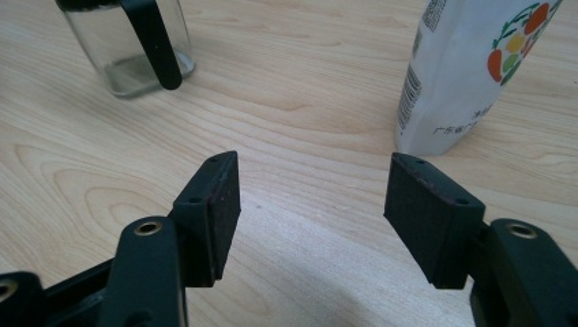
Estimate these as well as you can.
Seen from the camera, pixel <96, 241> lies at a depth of 0.148 meters.
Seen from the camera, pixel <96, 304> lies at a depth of 0.061 meters.
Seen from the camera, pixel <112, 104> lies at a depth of 0.223 meters.
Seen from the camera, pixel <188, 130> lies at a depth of 0.201 meters.
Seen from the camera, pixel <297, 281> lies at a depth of 0.132 meters.
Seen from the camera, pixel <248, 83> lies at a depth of 0.235 meters.
